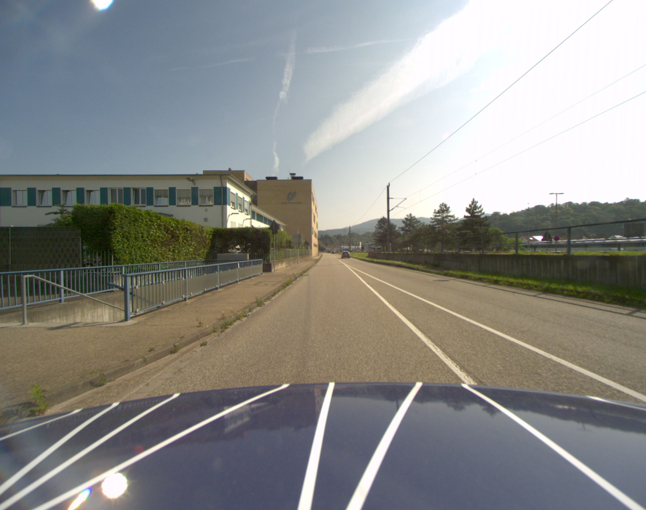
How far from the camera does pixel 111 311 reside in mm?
9287

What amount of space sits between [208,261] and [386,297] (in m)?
13.6

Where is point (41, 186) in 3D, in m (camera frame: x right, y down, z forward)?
(-24.85, -6.03, 23.84)

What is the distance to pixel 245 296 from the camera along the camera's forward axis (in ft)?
31.1

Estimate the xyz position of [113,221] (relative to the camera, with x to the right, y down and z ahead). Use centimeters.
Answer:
(-785, -125, 1001)

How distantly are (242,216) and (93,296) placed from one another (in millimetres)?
19200

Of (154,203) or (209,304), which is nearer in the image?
(209,304)

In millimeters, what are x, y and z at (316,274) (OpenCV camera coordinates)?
(-406, 1448, 18900)

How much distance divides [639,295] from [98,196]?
33556mm

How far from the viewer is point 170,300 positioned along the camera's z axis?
714 cm

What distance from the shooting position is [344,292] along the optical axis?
10.6 m

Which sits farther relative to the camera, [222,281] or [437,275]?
[437,275]

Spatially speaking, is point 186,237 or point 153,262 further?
point 186,237

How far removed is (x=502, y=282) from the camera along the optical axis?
10175 millimetres

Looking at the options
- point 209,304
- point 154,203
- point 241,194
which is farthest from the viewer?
point 241,194

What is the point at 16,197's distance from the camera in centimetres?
2412

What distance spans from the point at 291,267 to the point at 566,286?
67.2 ft

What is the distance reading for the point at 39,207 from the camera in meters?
24.0

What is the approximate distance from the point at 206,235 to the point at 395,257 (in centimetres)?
1974

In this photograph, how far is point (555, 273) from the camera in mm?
8926

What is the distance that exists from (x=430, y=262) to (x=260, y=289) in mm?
13749

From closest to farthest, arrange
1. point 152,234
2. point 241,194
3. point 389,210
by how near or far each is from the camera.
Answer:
point 152,234, point 241,194, point 389,210

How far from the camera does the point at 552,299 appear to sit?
301 inches
